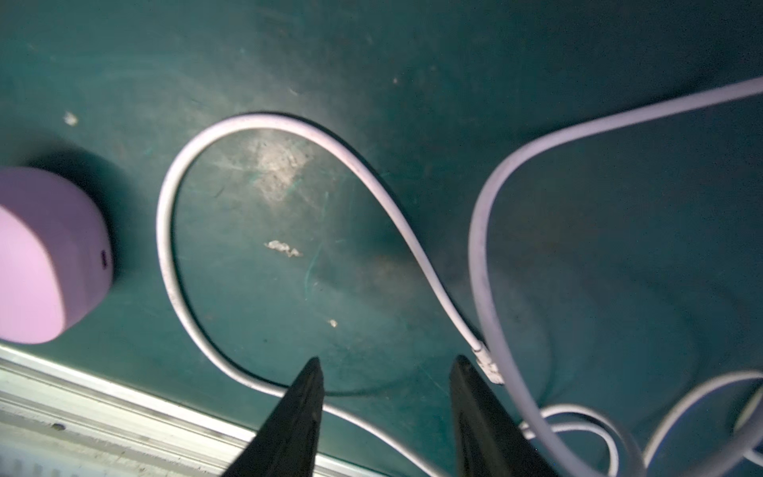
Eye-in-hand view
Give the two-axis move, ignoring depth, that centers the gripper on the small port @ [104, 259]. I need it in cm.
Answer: 11.4 left and 2.9 up
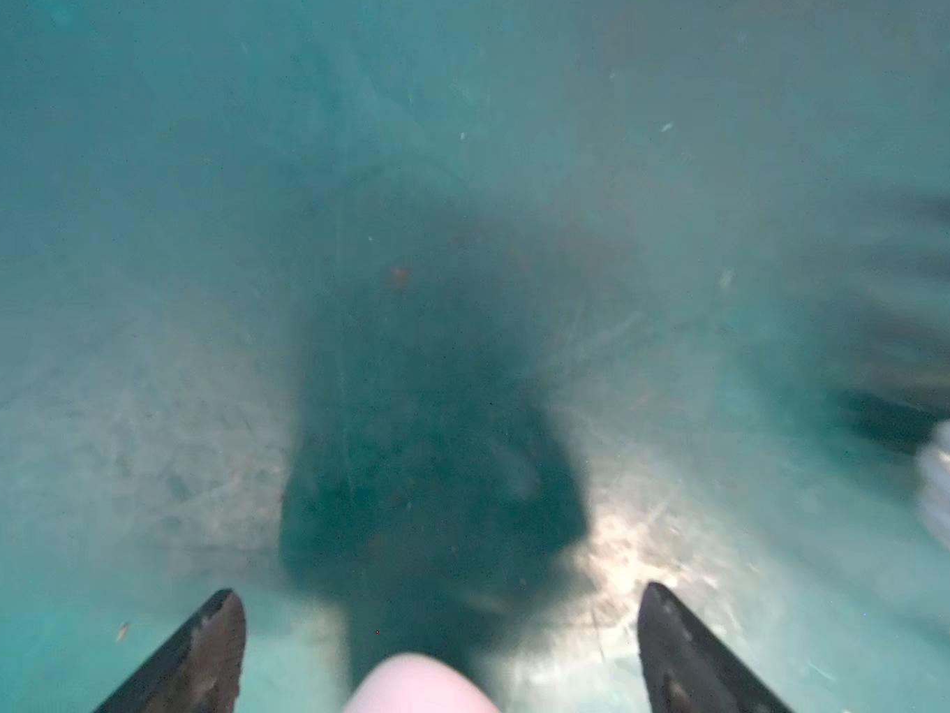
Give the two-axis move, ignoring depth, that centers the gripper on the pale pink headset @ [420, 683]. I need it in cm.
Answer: 0.4 left and 3.1 down
